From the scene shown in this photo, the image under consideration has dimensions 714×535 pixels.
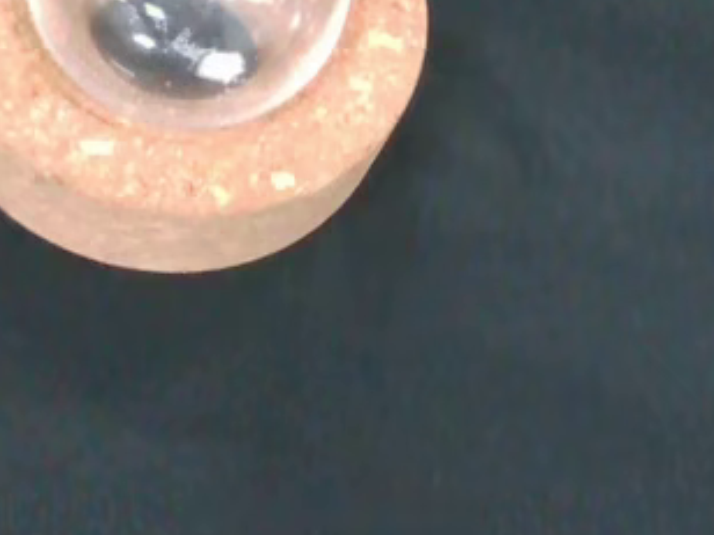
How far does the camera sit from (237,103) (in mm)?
219

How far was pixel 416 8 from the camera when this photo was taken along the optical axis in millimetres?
235

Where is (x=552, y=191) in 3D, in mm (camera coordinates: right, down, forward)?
(37, -14, 263)

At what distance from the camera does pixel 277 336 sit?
24.2cm

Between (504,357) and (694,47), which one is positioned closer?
(504,357)

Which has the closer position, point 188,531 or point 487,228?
point 188,531

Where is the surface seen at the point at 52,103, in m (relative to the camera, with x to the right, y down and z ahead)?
(-0.045, -0.025, 0.214)

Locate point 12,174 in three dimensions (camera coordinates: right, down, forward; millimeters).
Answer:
(-52, -14, 220)

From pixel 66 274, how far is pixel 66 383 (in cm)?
1.8

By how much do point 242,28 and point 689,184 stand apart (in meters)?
0.101

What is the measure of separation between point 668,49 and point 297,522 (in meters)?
0.120

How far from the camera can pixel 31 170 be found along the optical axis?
0.213 meters

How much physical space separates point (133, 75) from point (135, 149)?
0.011 m

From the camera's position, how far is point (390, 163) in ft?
0.844

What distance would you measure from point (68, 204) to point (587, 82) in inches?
4.19

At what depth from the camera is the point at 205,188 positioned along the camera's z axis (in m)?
0.216

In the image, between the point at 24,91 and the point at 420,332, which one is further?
the point at 420,332

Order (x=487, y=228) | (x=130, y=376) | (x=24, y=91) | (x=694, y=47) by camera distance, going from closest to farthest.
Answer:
1. (x=24, y=91)
2. (x=130, y=376)
3. (x=487, y=228)
4. (x=694, y=47)

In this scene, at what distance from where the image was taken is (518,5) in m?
0.275

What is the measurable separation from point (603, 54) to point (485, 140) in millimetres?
33

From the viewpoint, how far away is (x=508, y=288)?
0.255 metres

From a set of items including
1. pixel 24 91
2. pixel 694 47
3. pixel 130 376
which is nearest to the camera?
pixel 24 91

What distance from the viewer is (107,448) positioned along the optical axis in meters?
0.230
